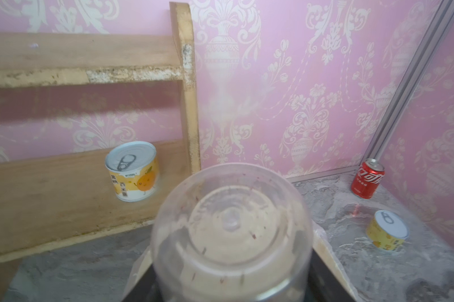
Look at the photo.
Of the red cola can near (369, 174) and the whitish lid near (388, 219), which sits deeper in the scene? The red cola can lies farther out.
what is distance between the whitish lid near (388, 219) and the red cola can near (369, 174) It comes to 124 millimetres.
